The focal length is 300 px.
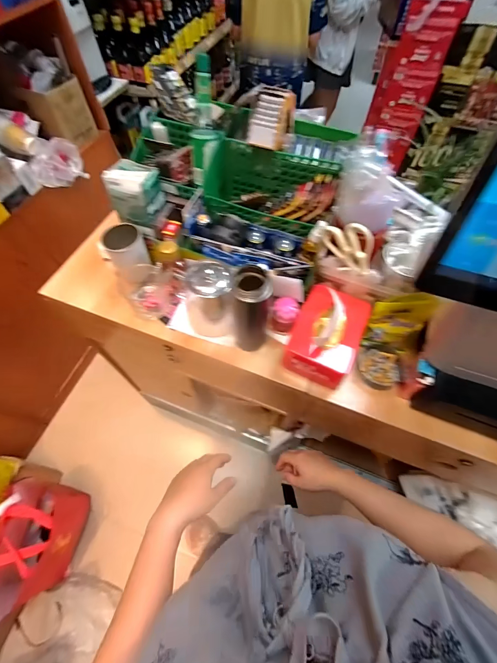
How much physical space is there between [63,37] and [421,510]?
1.481 metres

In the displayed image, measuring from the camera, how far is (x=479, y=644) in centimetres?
18.4

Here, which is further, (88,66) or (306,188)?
(88,66)

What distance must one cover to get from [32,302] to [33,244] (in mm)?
224

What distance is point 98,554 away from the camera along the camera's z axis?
128.7cm

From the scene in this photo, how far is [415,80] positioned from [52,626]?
2550 millimetres

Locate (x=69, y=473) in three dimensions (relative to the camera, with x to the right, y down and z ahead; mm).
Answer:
(-746, 580, 1341)

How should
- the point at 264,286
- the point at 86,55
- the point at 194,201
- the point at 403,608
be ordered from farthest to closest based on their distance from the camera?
the point at 86,55 > the point at 194,201 > the point at 264,286 > the point at 403,608

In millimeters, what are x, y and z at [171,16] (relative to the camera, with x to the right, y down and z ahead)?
(-319, -1321, 1159)

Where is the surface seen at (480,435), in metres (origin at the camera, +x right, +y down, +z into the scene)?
(0.388, 0.167, 0.518)

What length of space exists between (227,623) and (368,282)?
1.542ft

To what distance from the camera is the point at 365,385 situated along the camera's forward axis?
0.567m

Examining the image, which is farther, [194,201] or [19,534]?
[19,534]

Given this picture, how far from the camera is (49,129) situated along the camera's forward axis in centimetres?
99.1

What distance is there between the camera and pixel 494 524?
2.363 feet

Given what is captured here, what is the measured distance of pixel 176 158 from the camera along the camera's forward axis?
0.575 m

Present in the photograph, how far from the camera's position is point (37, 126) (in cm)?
96.8

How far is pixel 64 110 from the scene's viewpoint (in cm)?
96.2

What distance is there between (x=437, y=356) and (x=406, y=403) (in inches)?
4.05

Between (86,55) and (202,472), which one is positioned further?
(86,55)

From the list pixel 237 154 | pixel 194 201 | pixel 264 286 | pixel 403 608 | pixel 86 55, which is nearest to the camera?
pixel 403 608

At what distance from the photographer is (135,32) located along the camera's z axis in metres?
1.036

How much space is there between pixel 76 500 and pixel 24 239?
0.931 meters
